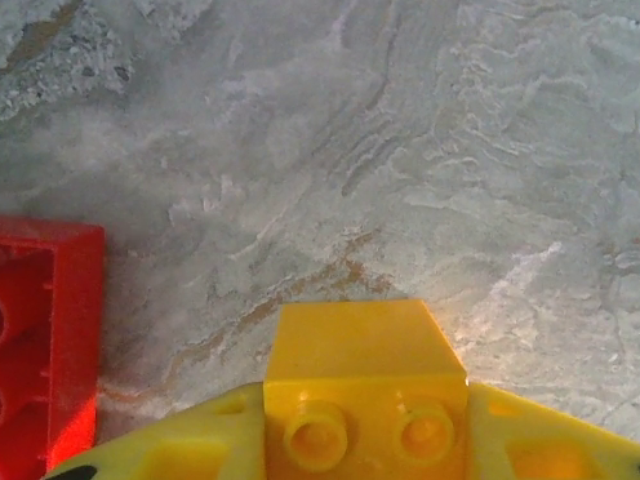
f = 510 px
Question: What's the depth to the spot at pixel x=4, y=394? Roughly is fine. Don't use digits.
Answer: nine centimetres

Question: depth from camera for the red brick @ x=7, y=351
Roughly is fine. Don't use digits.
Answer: ten centimetres

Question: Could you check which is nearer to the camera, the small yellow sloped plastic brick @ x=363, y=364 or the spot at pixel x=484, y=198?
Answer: the small yellow sloped plastic brick @ x=363, y=364

